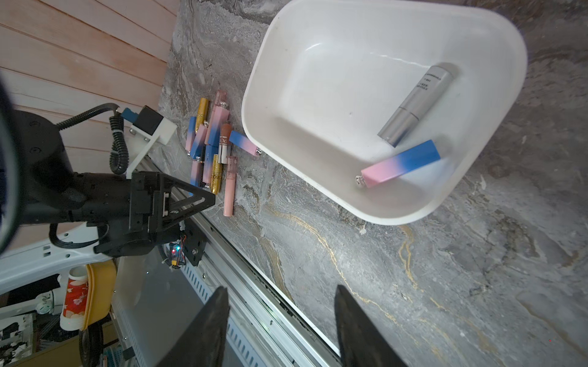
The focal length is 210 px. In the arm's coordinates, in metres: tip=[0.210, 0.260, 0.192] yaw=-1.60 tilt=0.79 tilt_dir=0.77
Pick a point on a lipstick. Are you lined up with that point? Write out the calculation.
Lipstick: pixel (421, 154)
Going straight down, the gripper lands at: (376, 235)
Offset right in the image: about 0.048 m
Offset up in the image: about 0.081 m
Image right, in the arm's axes = (cos(yaw), sin(yaw)) = (cos(-1.60), sin(-1.60)) = (-0.029, -1.000)
Image up, in the arm's axes = (-sin(yaw), cos(yaw)) = (1.000, -0.029)
Move = offset right * image right + offset up * image up = 0.048 * (-0.029, -1.000) + 0.081 * (1.000, -0.029) = (0.080, -0.050) m
Target = tip + move = (0.210, 0.260) + (0.080, -0.050) = (0.290, 0.210) m
Distance to move = sqrt(0.080^2 + (-0.050)^2) = 0.094 m
Lined up (within 0.02 m)? 0.094 >= 0.02, so no
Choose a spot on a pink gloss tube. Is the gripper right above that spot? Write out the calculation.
Pink gloss tube: pixel (231, 166)
Going straight down, the gripper lands at: (376, 235)
Offset right in the image: about -0.241 m
Offset up in the image: about 0.092 m
Image right, in the arm's axes = (cos(yaw), sin(yaw)) = (cos(-1.60), sin(-1.60)) = (-0.029, -1.000)
Image up, in the arm's axes = (-sin(yaw), cos(yaw)) = (1.000, -0.029)
Move = offset right * image right + offset up * image up = -0.241 * (-0.029, -1.000) + 0.092 * (1.000, -0.029) = (0.099, 0.238) m
Target = tip + move = (0.210, 0.260) + (0.099, 0.238) = (0.309, 0.498) m
Distance to move = sqrt(0.099^2 + 0.238^2) = 0.258 m
Lined up (within 0.02 m)? 0.258 >= 0.02, so no
